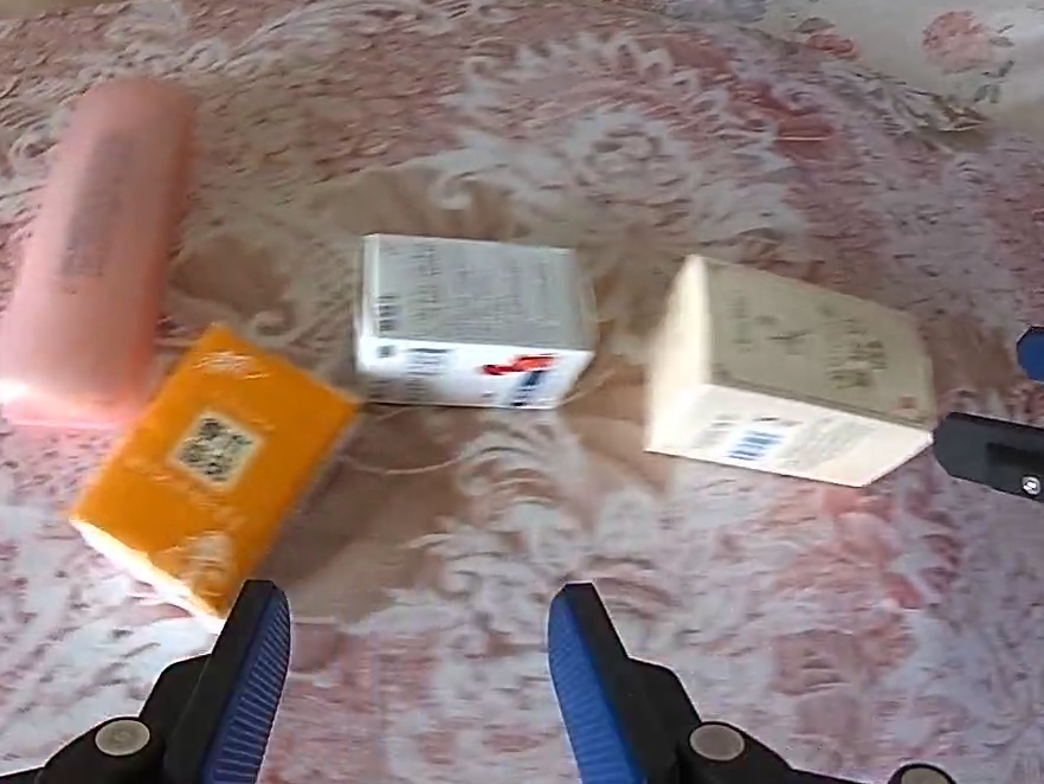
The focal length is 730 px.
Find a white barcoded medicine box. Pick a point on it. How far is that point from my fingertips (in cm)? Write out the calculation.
Where the fingertips would meet: pixel (413, 603), depth: about 13.1 cm
White barcoded medicine box: pixel (462, 323), depth: about 20.9 cm
Forward = object depth - fingertip depth = 20.9 - 13.1 = 7.8 cm
Right of the fingertips: about 1.4 cm
Down from the fingertips: about -6.1 cm
Straight-line distance = sqrt(forward^2 + right^2 + down^2) = sqrt(7.8^2 + 1.4^2 + (-6.1)^2) = 10.0 cm
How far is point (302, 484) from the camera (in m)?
0.199
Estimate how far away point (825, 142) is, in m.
0.344
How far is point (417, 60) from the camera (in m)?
0.321
